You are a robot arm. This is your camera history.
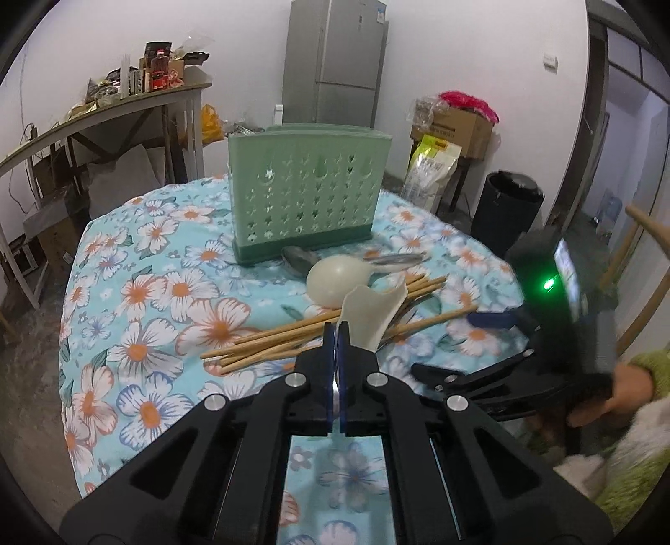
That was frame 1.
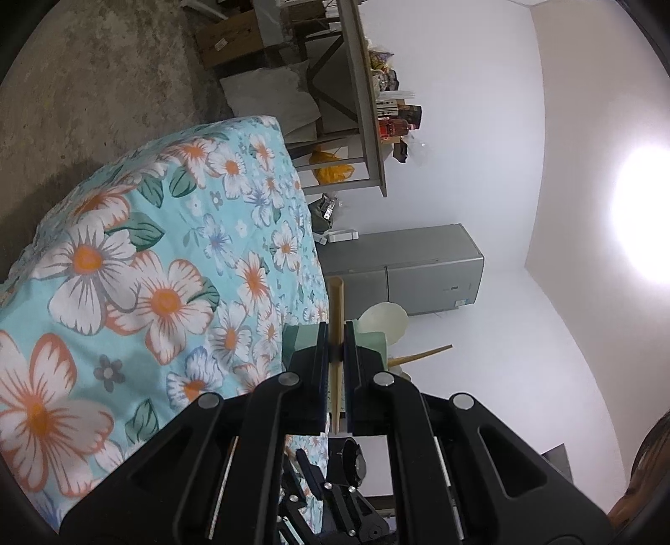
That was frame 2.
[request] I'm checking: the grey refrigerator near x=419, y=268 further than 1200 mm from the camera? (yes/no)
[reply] Yes
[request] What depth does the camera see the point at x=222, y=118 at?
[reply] 1059 mm
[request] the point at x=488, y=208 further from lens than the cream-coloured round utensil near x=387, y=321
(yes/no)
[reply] Yes
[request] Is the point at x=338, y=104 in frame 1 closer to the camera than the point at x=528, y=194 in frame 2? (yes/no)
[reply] Yes
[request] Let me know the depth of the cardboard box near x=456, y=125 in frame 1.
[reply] 1250 mm
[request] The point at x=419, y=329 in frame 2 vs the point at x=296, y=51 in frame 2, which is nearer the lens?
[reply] The point at x=296, y=51 in frame 2
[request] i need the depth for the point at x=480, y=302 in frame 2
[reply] 2473 mm
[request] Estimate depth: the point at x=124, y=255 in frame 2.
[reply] 104 mm
